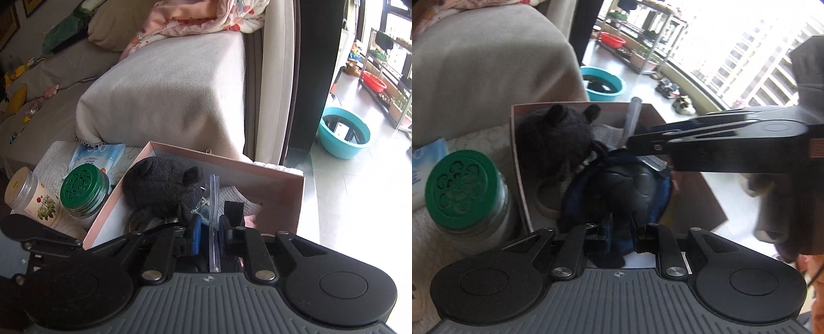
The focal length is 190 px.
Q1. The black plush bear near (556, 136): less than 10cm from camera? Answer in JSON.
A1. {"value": false}

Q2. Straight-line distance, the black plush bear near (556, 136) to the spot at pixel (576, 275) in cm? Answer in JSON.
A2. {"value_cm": 11.7}

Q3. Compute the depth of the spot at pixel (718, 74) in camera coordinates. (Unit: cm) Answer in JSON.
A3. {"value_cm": 168.8}

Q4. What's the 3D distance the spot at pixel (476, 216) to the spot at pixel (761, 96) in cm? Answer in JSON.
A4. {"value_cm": 220.5}

